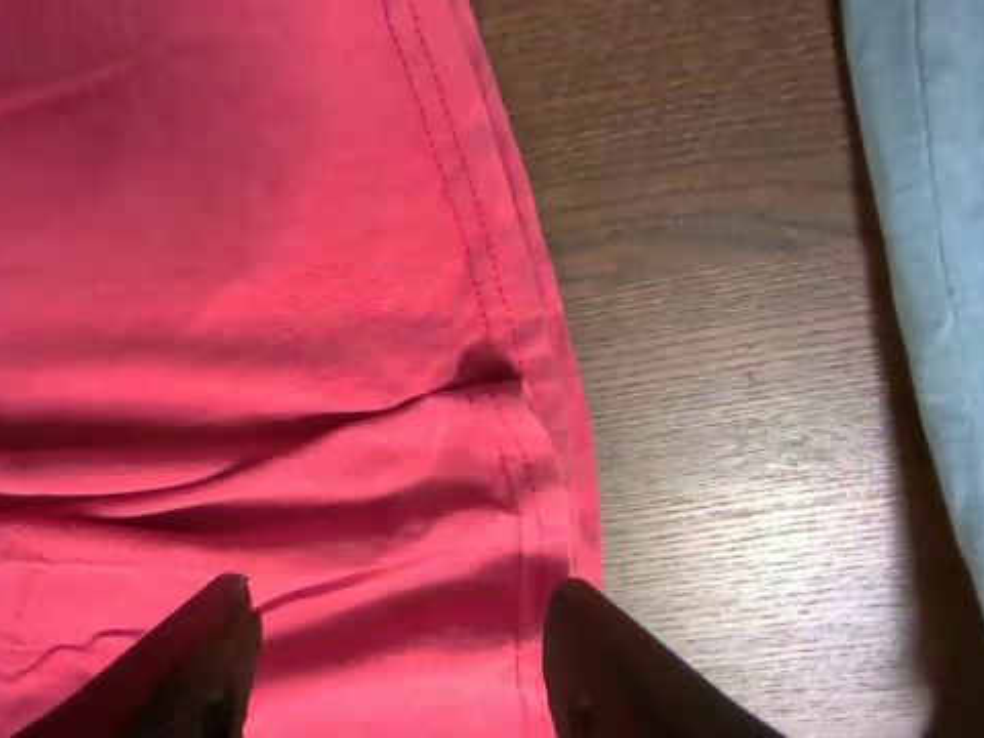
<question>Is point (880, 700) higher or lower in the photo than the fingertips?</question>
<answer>Point (880, 700) is lower in the photo.</answer>
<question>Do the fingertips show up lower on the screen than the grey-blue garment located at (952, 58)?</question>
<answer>Yes.</answer>
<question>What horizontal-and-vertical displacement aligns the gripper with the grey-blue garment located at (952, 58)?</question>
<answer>4.8 in to the right and 2.9 in up, then it's aligned.</answer>
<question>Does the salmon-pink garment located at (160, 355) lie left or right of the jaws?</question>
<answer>Left, as far as I can tell.</answer>
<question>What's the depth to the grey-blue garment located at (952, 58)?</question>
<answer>The depth is 5.8 in.</answer>
